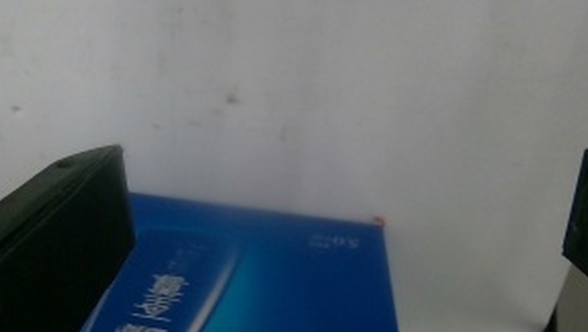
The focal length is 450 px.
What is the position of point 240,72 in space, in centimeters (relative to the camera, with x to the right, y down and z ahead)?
(-3.4, -6.1, 28.8)

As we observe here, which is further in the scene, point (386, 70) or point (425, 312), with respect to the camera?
point (425, 312)

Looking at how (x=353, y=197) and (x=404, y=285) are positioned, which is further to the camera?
(x=404, y=285)

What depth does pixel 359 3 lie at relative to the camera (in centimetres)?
26.4

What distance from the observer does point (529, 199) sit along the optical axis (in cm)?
30.6

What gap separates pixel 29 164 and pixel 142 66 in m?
0.121

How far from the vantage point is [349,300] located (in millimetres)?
250

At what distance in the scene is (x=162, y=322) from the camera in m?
0.221

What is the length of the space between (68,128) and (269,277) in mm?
180

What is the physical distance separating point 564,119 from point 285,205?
195mm

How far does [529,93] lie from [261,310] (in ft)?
0.689

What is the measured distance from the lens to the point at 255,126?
302mm

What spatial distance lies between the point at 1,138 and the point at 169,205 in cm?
13.2

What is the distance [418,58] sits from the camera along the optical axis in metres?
0.274

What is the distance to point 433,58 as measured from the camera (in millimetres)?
273

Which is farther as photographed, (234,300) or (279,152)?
(279,152)

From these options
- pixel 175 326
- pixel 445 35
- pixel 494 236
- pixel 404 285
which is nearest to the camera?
pixel 175 326

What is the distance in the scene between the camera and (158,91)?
29.8 cm

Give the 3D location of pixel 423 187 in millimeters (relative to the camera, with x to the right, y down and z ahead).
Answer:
(90, 15, 310)

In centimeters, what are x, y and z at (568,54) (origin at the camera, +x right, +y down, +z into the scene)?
(16.9, -6.9, 26.5)

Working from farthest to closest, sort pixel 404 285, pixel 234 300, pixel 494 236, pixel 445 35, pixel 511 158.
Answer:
pixel 404 285
pixel 494 236
pixel 511 158
pixel 445 35
pixel 234 300

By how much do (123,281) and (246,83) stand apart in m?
0.139

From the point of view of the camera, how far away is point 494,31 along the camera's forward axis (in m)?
0.263
